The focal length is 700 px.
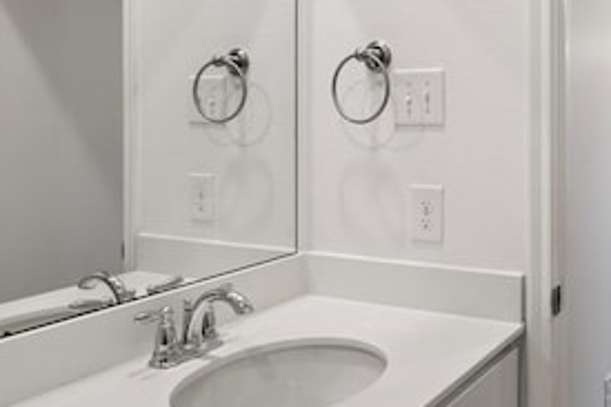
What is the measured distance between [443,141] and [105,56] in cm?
67

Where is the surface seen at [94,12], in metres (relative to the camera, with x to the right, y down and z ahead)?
(-0.37, -0.35, 1.33)

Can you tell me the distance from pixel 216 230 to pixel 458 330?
54 cm

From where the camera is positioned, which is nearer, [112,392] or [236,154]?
[112,392]

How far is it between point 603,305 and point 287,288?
1065mm

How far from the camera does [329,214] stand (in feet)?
5.42

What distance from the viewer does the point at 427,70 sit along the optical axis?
1.45m

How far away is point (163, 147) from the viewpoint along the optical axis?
146 cm

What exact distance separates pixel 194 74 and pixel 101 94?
0.66ft

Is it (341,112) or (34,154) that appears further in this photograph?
(341,112)

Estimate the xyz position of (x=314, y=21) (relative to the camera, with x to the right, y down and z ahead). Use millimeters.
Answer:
(22, -423, 1615)

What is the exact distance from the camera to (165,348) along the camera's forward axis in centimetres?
132

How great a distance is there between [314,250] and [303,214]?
87mm

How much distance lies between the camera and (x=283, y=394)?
1410 mm

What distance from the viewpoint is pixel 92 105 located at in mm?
1359

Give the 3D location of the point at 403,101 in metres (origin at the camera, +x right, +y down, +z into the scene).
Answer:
(0.21, -0.22, 1.49)

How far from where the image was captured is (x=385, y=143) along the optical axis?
1.54 metres

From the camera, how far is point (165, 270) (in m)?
1.45

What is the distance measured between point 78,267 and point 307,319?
449mm

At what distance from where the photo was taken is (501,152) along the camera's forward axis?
54.4 inches
